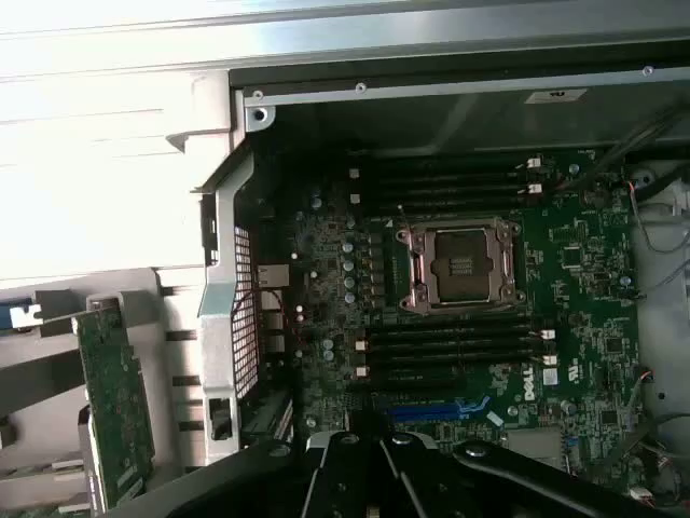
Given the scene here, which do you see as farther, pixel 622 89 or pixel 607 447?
pixel 607 447

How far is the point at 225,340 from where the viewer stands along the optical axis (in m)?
0.202

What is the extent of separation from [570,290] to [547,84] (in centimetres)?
18.9

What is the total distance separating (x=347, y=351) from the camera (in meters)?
0.350

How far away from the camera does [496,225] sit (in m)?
0.347

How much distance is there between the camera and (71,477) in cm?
36.0

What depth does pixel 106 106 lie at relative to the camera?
377 millimetres

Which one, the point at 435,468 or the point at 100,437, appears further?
the point at 100,437

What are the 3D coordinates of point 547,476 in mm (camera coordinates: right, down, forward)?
(43, 45, 89)

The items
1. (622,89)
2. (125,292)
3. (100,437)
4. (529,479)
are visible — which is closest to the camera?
(529,479)

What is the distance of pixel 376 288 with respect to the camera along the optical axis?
34.4 cm

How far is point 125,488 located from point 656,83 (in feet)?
1.418

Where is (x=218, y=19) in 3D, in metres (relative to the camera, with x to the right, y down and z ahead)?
(-0.112, -0.217, 0.374)

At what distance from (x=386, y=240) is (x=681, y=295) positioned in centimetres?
24.6

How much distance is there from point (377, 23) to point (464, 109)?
0.550ft

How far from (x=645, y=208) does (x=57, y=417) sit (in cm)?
53.2

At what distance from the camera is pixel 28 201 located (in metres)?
0.377

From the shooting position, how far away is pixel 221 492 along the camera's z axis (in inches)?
3.28

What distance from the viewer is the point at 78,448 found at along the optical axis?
0.361m

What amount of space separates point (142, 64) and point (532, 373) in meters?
0.430

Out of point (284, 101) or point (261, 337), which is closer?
point (284, 101)

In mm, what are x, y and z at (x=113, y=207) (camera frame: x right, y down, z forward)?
(-205, -50, 375)

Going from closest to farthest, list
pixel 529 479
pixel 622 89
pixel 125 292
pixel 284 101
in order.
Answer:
pixel 529 479, pixel 284 101, pixel 622 89, pixel 125 292
